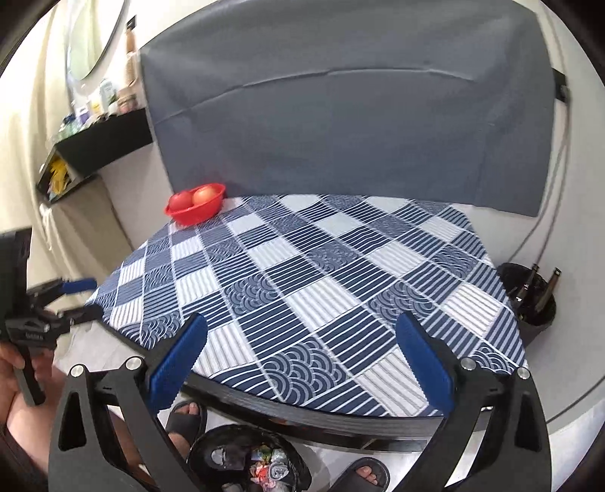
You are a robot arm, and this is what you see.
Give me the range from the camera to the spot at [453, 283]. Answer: Roughly 28.5cm
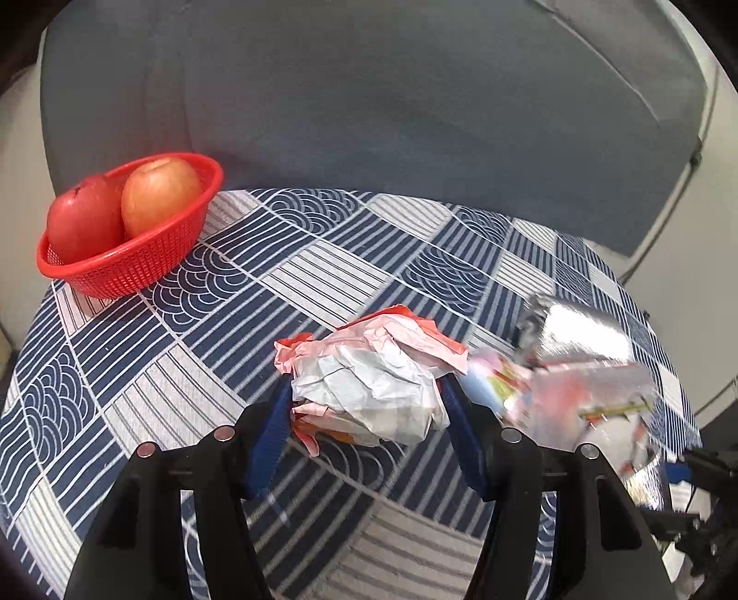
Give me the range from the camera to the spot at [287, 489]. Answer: Roughly 11.4cm
